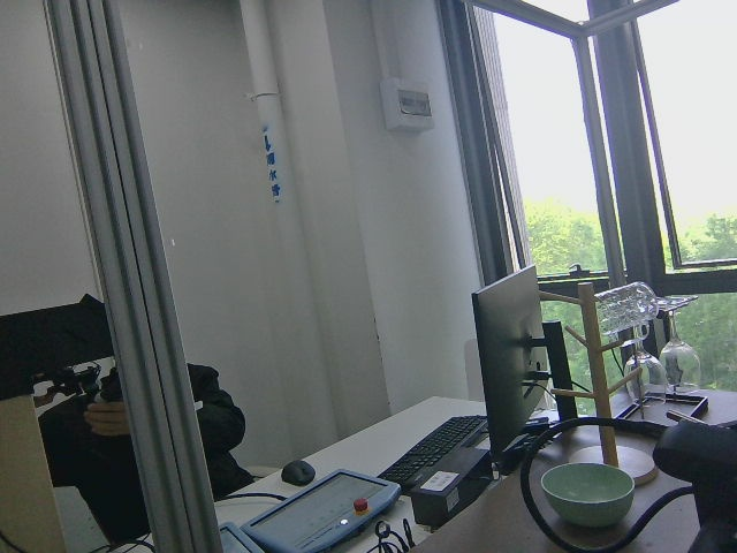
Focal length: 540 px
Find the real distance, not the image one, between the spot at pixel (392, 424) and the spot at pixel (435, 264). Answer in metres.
Around 1.405 metres.
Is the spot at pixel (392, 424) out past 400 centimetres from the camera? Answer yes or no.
No
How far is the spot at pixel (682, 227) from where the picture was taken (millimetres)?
About 2701 millimetres from the camera.
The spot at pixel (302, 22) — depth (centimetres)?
The camera is 257.3 centimetres from the spot at pixel (302, 22).
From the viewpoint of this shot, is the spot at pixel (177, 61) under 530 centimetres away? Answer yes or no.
Yes
